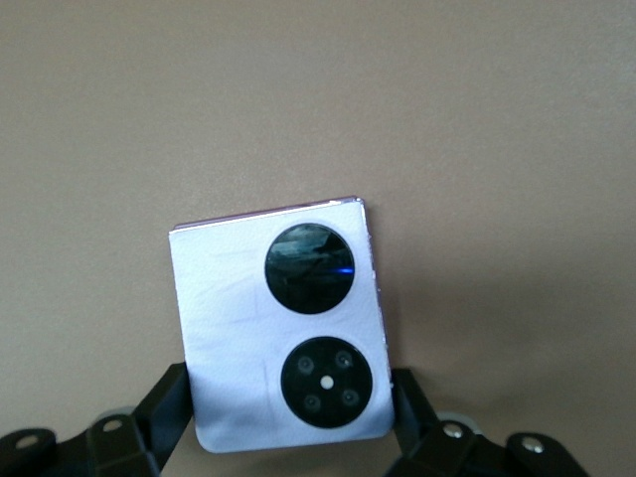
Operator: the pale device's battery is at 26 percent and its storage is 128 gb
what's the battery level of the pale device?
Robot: 26 percent
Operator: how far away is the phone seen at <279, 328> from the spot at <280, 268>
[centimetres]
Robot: 2.1
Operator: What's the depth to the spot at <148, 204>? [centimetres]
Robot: 16.5
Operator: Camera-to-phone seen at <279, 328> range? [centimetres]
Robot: 13.8
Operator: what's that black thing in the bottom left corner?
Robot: it's one of the gripper's black fingers.
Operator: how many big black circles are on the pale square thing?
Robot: there are two big black circles on it.
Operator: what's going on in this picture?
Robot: a pale, squarish device with two round black circles sits between two black gripper fingers over a plain beige surface.
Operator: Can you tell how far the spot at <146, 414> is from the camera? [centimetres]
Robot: 11.6
